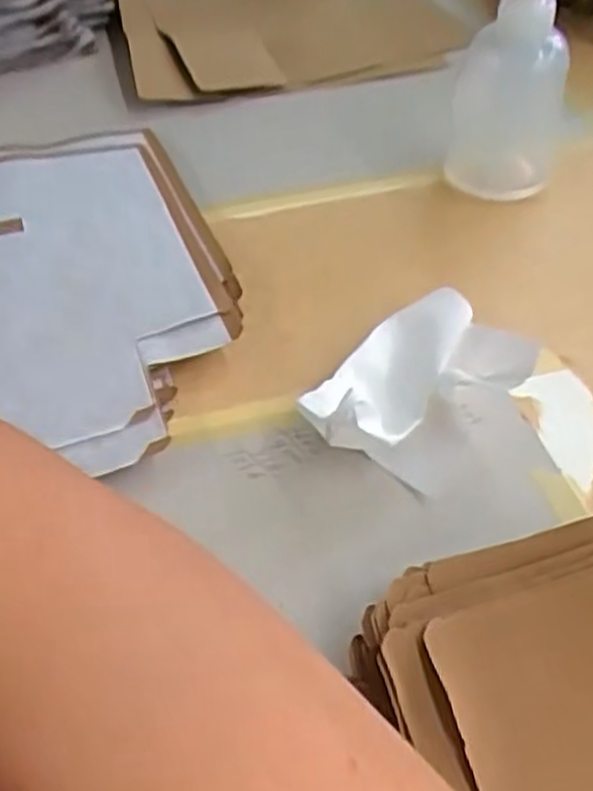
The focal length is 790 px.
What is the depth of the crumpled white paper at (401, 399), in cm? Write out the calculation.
Edges: (458, 291), (334, 447)
True size ≈ 9.2 cm
Size in pixels = √((458 − 334)² + (447 − 291)²) = 199 px
Depth = focal length × true size / size in pixels = 790 × 9.2 / 199 = 36.5 cm
